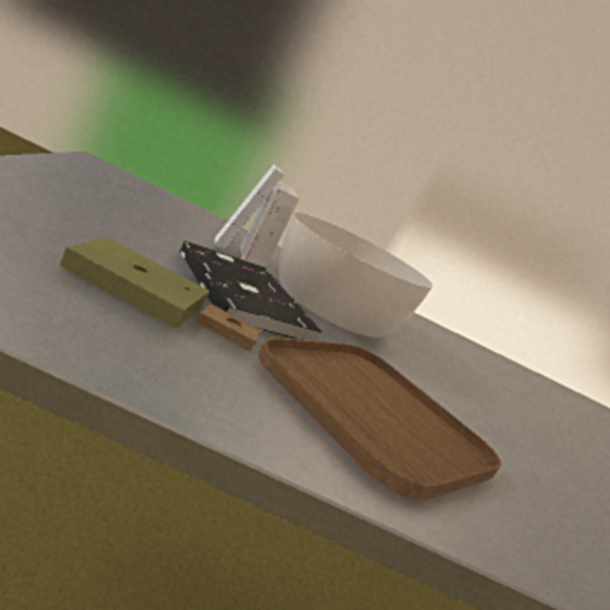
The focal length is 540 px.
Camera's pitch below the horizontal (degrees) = 15
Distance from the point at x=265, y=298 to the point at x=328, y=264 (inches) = 4.5
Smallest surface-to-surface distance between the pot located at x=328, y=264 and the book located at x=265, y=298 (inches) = 0.9
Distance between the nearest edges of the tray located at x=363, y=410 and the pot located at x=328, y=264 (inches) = 3.1
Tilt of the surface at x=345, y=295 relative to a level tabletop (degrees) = 76
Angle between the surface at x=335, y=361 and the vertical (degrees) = 90
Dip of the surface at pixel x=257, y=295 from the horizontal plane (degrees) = 0
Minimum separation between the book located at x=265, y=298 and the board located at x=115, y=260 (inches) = 0.6
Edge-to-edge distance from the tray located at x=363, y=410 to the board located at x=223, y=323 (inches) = 0.3
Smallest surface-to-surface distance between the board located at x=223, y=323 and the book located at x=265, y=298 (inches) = 0.2
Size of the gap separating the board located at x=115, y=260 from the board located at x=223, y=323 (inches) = 0.3
